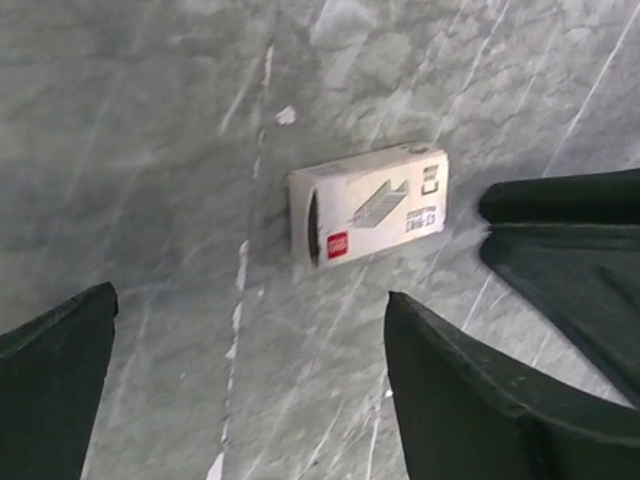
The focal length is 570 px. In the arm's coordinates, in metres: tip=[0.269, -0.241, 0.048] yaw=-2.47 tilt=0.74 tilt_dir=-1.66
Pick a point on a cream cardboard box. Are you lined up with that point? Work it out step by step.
Cream cardboard box: at (356, 207)
Where the gripper would land, going straight down: (189, 253)
Error right in the image ≈ 0.051 m
Error up in the image ≈ 0.012 m
Image right, in the arm's axes = (cos(yaw), sin(yaw)) = (cos(-2.47), sin(-2.47)) = (-0.783, -0.622)
Image up, in the arm's axes = (-sin(yaw), cos(yaw)) = (0.622, -0.783)
Move = error right × image right + error up × image up = 0.051 × (-0.783, -0.622) + 0.012 × (0.622, -0.783) = (-0.032, -0.041) m
New position = tip + move = (0.269, -0.241) + (-0.032, -0.041) = (0.237, -0.282) m
Length of the move = √((-0.032)² + (-0.041)²) = 0.052 m
Lined up (within 0.02 m)? 0.052 ≥ 0.02, so no
